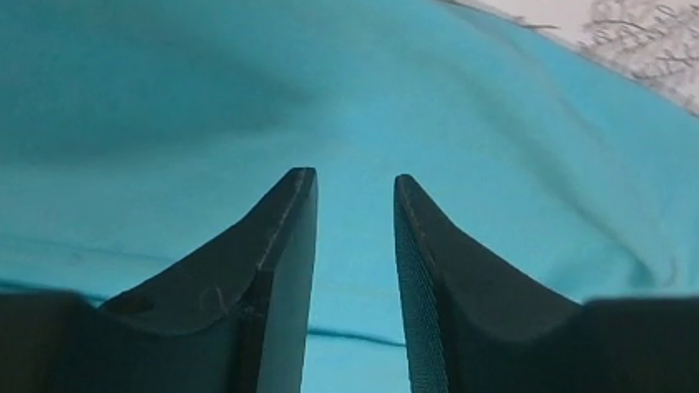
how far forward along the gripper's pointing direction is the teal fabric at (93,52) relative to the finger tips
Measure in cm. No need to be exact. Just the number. 2
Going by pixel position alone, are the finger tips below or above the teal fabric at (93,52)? below
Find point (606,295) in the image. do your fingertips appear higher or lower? higher
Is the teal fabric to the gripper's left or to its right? left
